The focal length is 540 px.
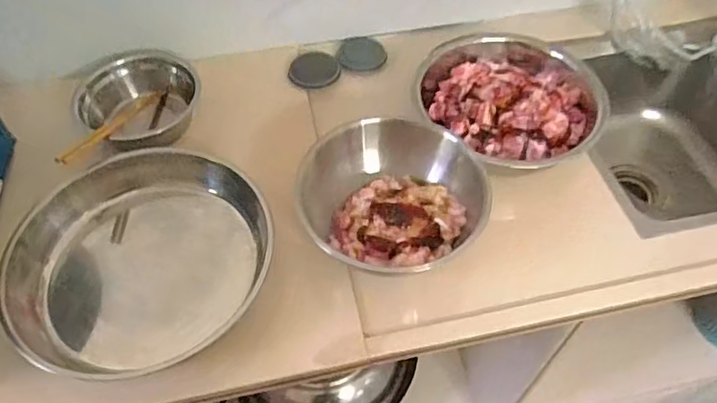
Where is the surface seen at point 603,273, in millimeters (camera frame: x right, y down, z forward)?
(325, 95, 721)

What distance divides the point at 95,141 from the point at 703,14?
3.106ft

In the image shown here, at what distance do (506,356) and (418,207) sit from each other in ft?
2.54

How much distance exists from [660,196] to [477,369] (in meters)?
0.57

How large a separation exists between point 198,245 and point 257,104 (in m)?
0.30

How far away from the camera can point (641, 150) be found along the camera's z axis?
1.00m

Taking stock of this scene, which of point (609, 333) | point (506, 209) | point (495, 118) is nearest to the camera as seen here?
point (495, 118)

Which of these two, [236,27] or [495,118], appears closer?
[495,118]

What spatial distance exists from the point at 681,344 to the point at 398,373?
2.207 ft

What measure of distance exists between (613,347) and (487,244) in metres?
0.62

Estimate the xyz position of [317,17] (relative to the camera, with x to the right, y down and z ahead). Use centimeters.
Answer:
(-7.3, -32.9, 97.5)

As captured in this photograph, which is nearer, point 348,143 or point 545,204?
point 348,143

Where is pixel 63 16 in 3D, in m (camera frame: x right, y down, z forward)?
(-0.435, -0.272, 0.803)

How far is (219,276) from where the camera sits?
2.094 feet

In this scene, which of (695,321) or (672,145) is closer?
(672,145)

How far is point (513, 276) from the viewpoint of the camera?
0.82m

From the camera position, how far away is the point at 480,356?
1.28m

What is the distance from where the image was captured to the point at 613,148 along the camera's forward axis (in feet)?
3.39

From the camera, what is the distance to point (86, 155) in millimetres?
699

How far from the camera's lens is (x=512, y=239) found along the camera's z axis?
2.723ft

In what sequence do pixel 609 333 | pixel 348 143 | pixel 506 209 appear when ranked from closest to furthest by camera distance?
pixel 348 143 < pixel 506 209 < pixel 609 333

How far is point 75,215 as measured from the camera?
65.4 cm

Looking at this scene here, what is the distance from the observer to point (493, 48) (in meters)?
0.85
